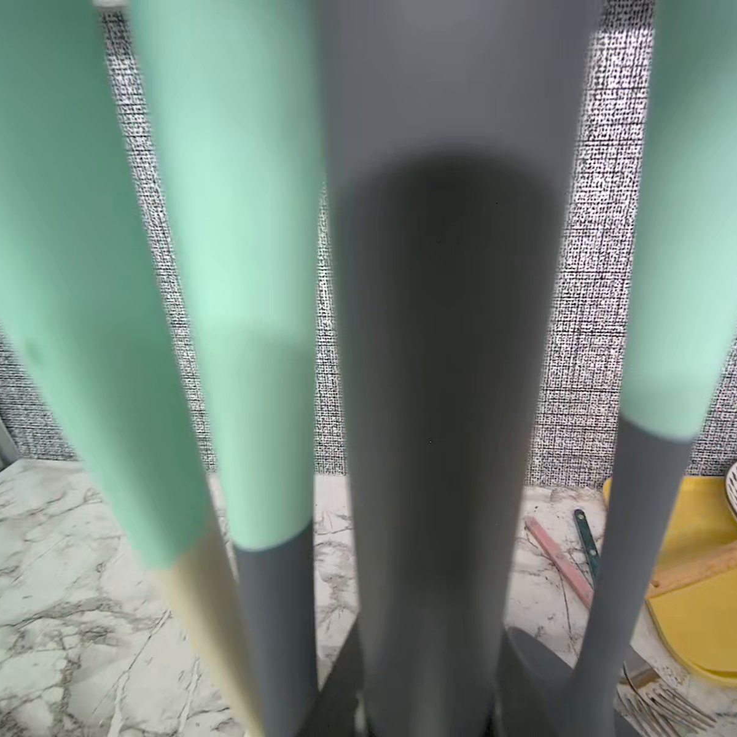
The lateral offset of the grey shaft at x=285, y=692 from the gripper fingertips is 2 cm to the left.
